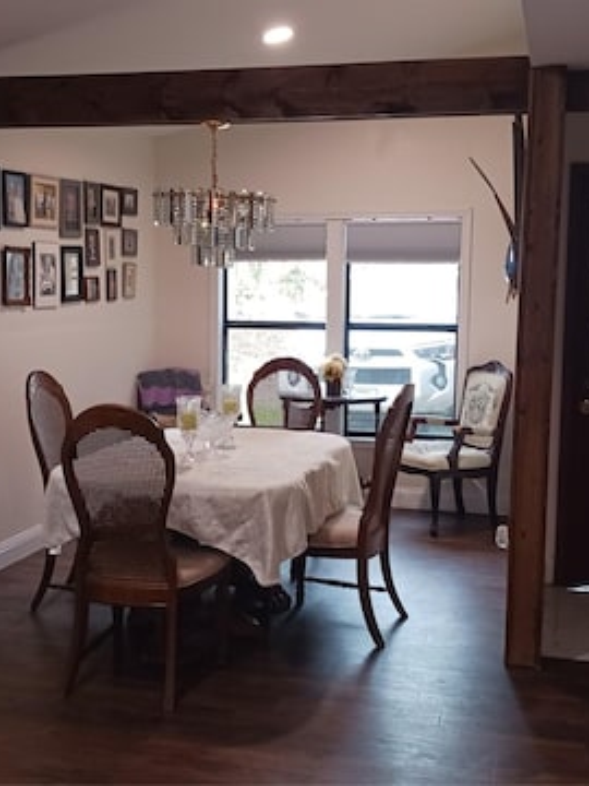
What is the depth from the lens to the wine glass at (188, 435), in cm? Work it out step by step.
Opposite edges: (188, 395), (190, 466)
Real size across the view ≈ 29.1 cm
Size in the image = √((190 − 188)² + (466 − 395)²) = 71 px
Focal length ≈ 1110 px
Distance from the camera = focal length × real size ÷ size in the image = 1110 × 29.1 ÷ 71 = 454.9 cm
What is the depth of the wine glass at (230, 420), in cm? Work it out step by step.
Opposite edges: (232, 384), (228, 449)
Real size across the view ≈ 28.4 cm
Size in the image = √((232 − 228)² + (449 − 384)²) = 65 px
Distance from the camera = focal length × real size ÷ size in the image = 1110 × 28.4 ÷ 65 = 485.0 cm
